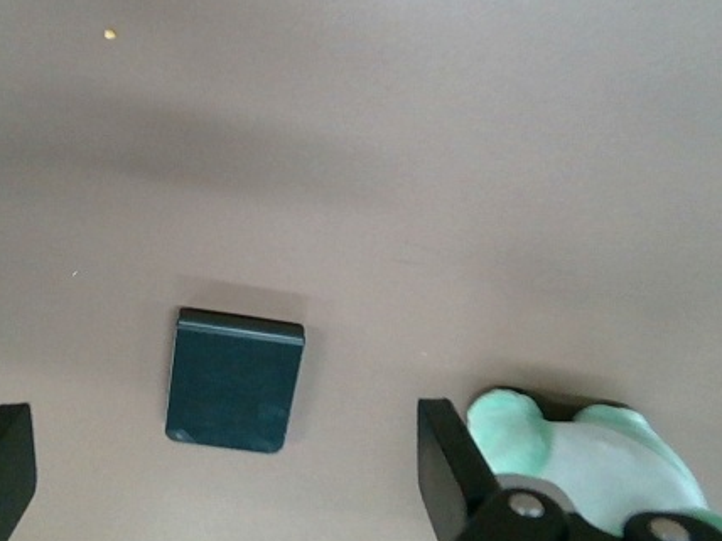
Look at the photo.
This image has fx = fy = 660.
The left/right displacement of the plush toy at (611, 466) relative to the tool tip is 17.9 centimeters to the right.
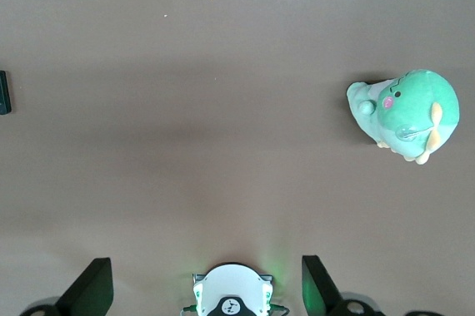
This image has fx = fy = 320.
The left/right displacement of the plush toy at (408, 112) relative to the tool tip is 25.5 centimeters to the right.
